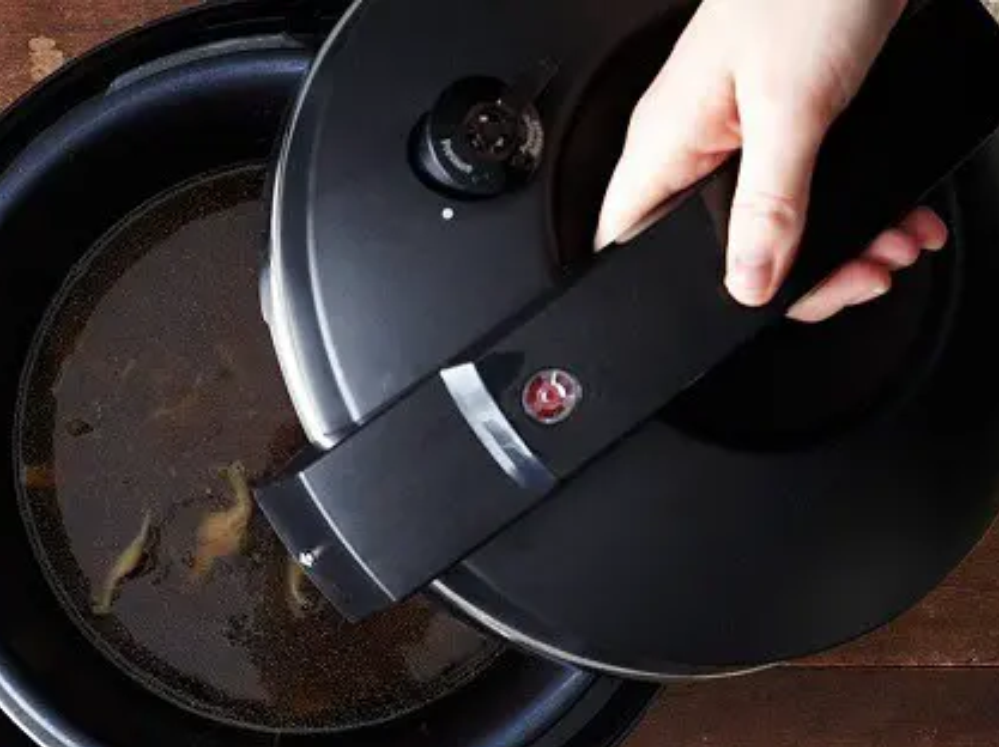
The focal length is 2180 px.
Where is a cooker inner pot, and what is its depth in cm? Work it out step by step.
Pixel: (180, 496)
Edge pixels: (99, 243), (310, 731)
Span in the image = √((310 − 99)² + (731 − 243)²) = 532 px
Actual span ≈ 19.7 cm
Depth = focal length × actual span ÷ span in the image = 2180 × 19.7 ÷ 532 = 80.7 cm
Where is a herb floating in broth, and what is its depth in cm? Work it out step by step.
Pixel: (223, 525)
Edge pixels: (200, 580), (243, 465)
Span in the image = √((243 − 200)² + (580 − 465)²) = 123 px
Actual span ≈ 4.5 cm
Depth = focal length × actual span ÷ span in the image = 2180 × 4.5 ÷ 123 = 79.8 cm
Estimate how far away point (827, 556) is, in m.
0.639
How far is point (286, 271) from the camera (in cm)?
63.4
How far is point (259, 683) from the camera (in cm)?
80.6
